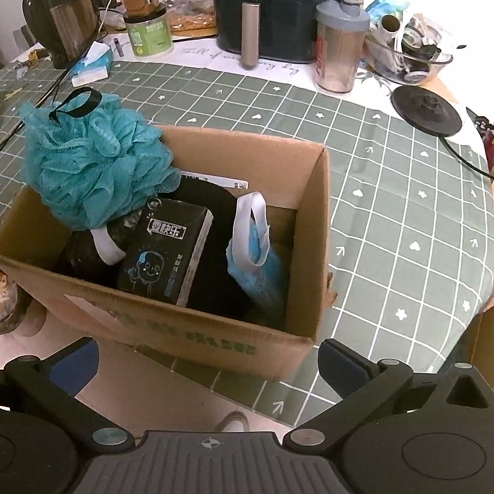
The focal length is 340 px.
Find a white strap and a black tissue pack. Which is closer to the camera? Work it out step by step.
White strap: pixel (254, 249), depth ≈ 25.8 cm
Black tissue pack: pixel (165, 253), depth ≈ 22.5 cm
Comparison: 22.5 < 25.8
Closer: black tissue pack
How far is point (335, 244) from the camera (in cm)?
37.7
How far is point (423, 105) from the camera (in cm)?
46.4
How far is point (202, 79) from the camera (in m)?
0.57
